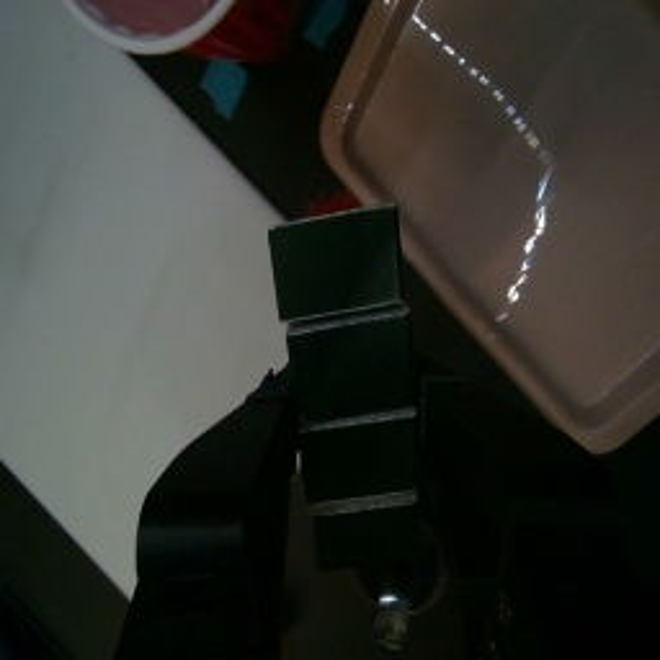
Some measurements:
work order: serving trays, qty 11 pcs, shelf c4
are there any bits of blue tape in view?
yes, near the top

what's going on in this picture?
a black gripper is around a dark green segmented object, with a flat white surface on the left, a pinkish-beige tray on the right and part of a round red item with a white rim at the top.

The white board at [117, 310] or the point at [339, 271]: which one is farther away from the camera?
The white board

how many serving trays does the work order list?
11 pcs

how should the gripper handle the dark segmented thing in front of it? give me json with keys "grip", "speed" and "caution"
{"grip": "gentle, from both sides", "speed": "slow", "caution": "the segments may come apart, so keep it steady"}

